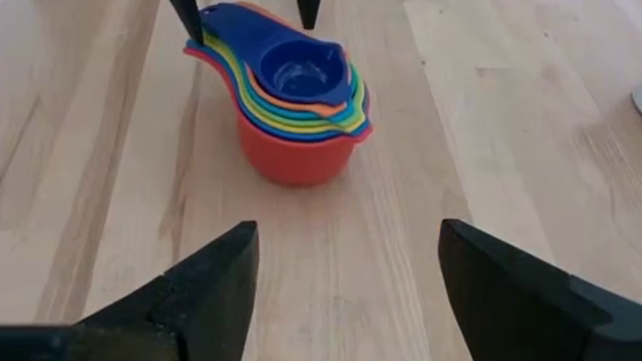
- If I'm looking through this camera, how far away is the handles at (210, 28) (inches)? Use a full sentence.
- By my estimate, the handles at (210, 28) are 10.7in from the camera.
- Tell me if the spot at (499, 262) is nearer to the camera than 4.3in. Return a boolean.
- True
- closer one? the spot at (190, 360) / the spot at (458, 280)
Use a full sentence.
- The nearer to the camera, of the spot at (190, 360) and the spot at (458, 280), is the spot at (190, 360).
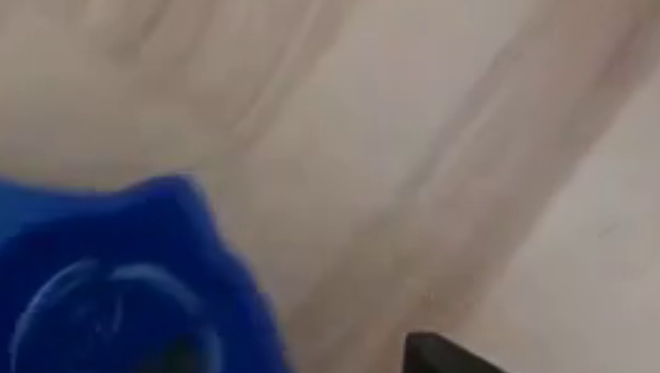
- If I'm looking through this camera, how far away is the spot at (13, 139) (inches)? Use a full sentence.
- By my estimate, the spot at (13, 139) is 5.3in from the camera.
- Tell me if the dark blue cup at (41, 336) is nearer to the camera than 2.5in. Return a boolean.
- False
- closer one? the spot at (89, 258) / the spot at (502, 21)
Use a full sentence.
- The nearer to the camera, of the spot at (89, 258) and the spot at (502, 21), is the spot at (89, 258).
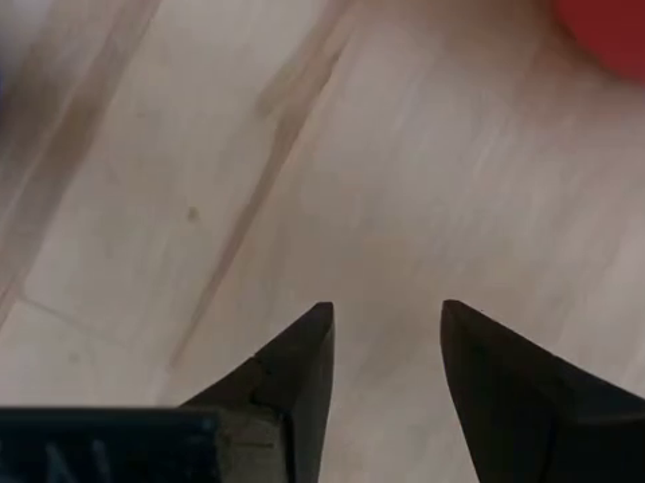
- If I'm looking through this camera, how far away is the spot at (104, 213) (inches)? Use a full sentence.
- By my estimate, the spot at (104, 213) is 4.8in from the camera.
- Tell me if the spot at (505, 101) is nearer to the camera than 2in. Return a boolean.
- False
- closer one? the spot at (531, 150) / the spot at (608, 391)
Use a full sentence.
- The nearer to the camera, of the spot at (531, 150) and the spot at (608, 391), is the spot at (608, 391).
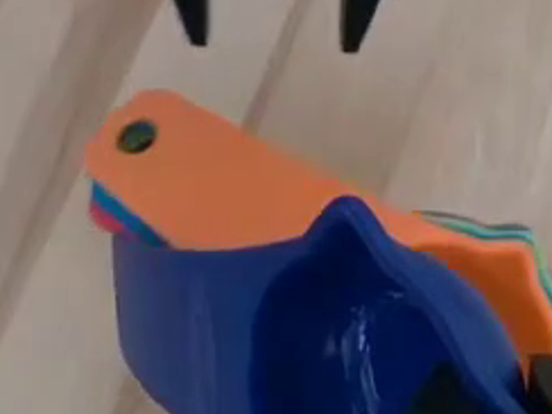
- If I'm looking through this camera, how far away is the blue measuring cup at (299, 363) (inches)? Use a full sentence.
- By my estimate, the blue measuring cup at (299, 363) is 4.7in from the camera.
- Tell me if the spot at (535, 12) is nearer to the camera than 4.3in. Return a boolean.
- False
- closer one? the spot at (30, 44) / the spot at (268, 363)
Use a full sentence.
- The nearer to the camera, of the spot at (30, 44) and the spot at (268, 363), is the spot at (268, 363).
